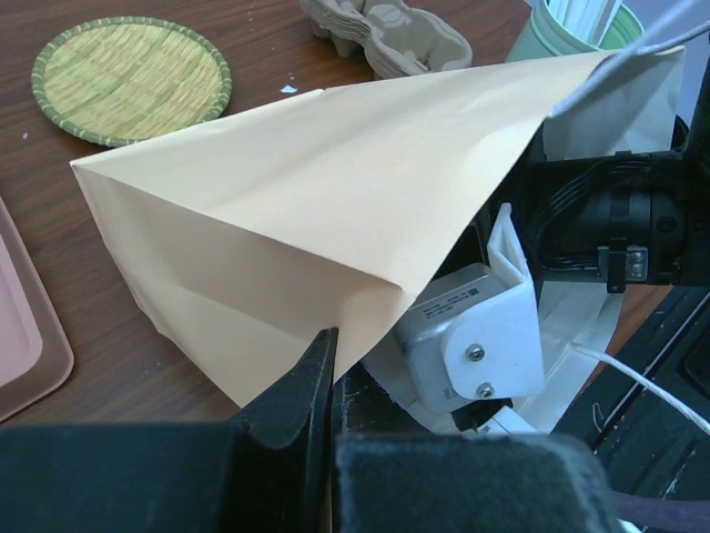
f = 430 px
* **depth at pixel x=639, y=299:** 459 mm
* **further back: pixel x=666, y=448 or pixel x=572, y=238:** pixel x=666, y=448
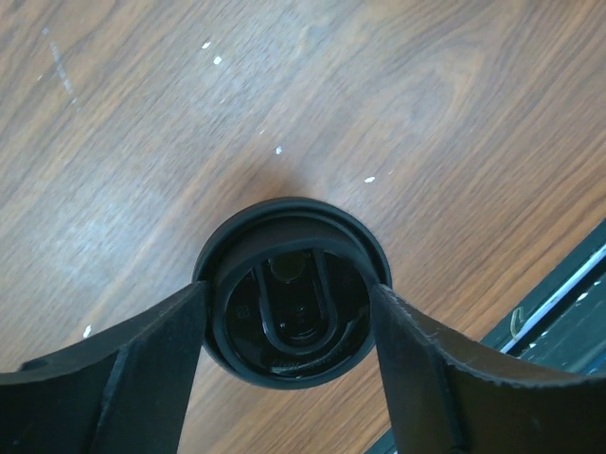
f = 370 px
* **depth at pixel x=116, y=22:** 206 mm
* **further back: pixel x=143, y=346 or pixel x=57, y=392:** pixel x=143, y=346
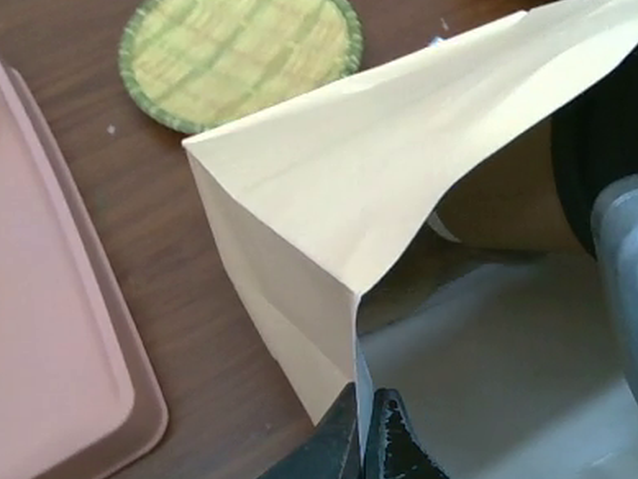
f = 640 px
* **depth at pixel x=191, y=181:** 467 mm
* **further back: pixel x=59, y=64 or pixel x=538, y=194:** pixel x=59, y=64
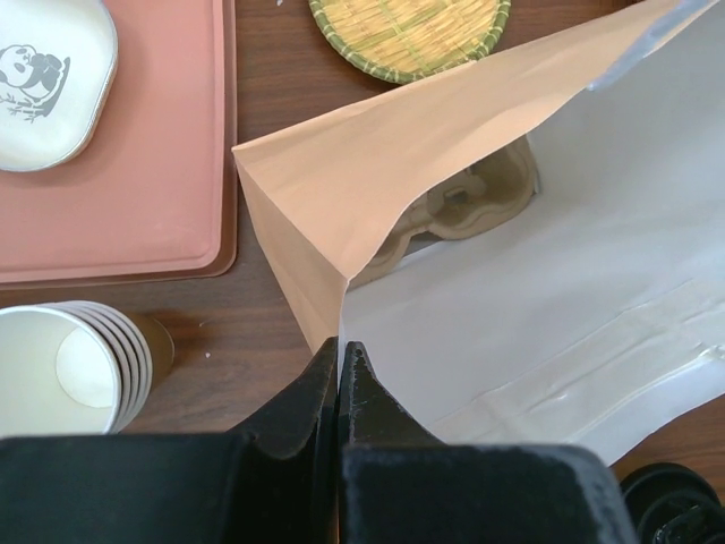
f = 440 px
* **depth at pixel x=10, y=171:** 335 mm
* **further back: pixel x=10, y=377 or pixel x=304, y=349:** pixel x=304, y=349
